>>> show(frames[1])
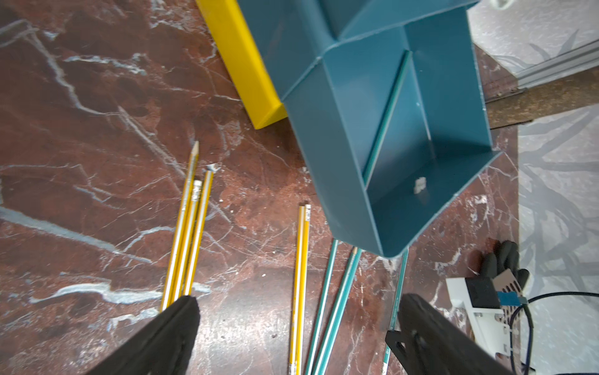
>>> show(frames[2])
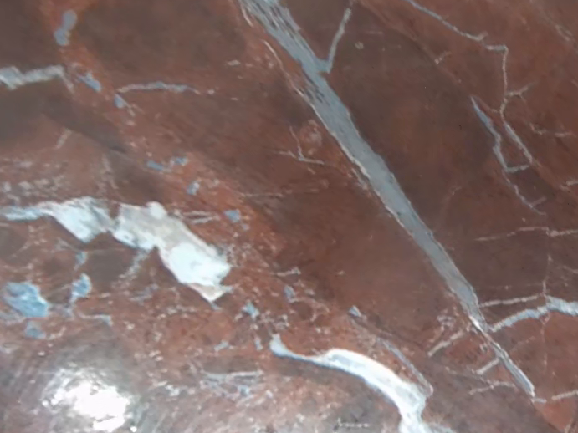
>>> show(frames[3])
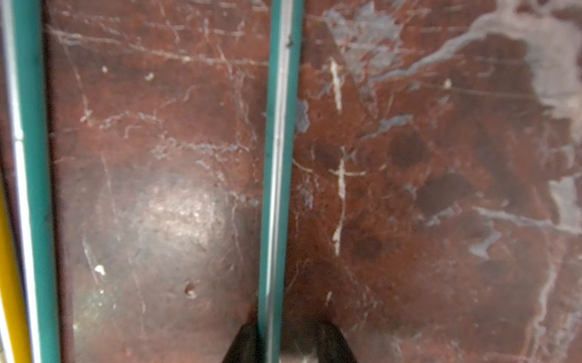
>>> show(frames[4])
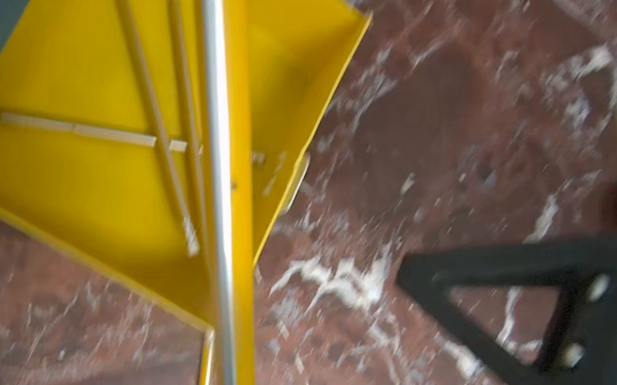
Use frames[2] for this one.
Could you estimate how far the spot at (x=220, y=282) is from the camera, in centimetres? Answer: 16.1cm
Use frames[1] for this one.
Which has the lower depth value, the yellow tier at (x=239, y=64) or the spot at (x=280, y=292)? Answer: the yellow tier at (x=239, y=64)
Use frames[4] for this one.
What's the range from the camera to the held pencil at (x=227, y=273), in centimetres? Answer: 7.2cm
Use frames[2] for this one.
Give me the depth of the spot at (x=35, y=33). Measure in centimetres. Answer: 15.9cm
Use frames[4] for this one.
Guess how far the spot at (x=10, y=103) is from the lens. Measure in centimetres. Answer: 22.3cm
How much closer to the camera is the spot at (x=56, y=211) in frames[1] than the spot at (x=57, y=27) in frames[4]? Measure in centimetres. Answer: 7.5cm
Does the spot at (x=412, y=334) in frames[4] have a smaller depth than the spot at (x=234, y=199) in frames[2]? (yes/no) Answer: no
